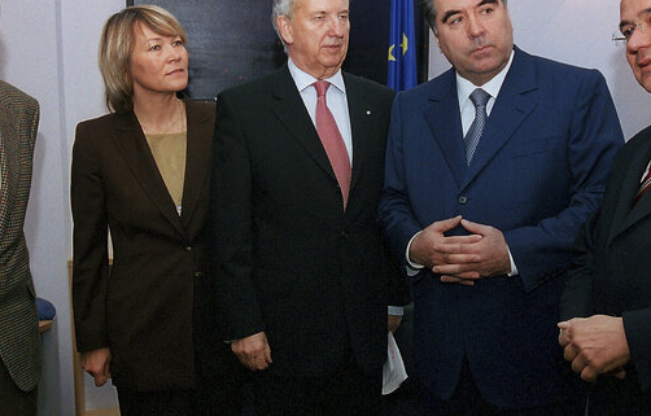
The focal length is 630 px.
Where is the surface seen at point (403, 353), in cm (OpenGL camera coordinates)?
(36, -65, -289)

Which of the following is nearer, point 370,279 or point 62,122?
point 370,279

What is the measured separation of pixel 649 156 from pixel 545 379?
628 millimetres

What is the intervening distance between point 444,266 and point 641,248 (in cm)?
49

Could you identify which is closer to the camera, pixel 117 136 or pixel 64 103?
pixel 117 136

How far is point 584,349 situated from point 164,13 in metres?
1.64

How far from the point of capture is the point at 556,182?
163 cm

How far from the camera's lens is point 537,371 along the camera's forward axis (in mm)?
1621

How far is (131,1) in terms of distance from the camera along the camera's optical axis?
3362 millimetres

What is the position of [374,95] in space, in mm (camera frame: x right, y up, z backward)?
(153, 354, -1962)

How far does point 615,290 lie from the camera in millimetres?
1310

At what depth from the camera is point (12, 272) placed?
6.37 ft

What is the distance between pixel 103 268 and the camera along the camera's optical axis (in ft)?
6.94

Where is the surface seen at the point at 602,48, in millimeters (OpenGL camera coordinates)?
(1359, 782, -2984)

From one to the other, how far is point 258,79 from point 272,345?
792mm

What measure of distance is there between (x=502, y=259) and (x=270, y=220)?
68 centimetres

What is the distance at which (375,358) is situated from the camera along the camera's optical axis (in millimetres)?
1871

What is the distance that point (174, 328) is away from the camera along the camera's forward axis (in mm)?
2003

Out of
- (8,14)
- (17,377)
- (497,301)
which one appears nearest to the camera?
(497,301)

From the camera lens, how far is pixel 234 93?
1.90m

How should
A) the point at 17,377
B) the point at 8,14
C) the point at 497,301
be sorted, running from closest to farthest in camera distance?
the point at 497,301 → the point at 17,377 → the point at 8,14

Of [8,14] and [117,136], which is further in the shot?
[8,14]

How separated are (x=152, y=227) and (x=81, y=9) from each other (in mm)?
2003
